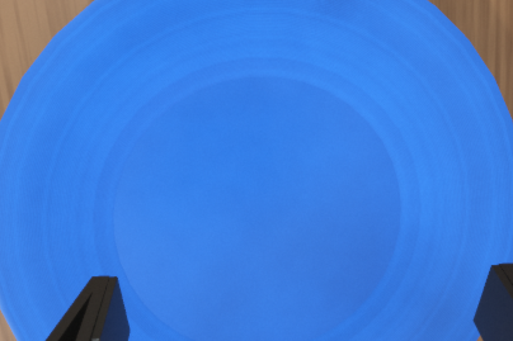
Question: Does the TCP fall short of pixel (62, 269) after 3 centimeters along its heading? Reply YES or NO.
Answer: YES

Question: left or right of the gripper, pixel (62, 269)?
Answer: left

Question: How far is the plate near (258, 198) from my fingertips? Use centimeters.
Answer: 10.0

